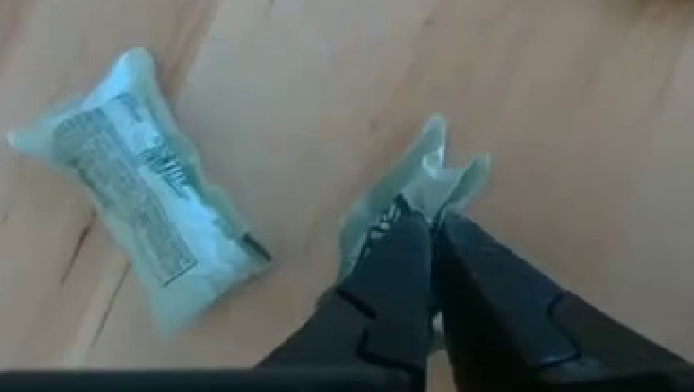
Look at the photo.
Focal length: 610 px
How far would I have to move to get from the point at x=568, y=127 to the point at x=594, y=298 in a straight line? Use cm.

About 2.9 cm

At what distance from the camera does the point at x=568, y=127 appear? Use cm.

About 10.5 cm

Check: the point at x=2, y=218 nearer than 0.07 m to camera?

No

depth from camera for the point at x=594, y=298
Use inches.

About 4.0 in

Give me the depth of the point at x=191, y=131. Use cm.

About 12.3 cm

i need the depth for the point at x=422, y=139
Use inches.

About 4.4 in

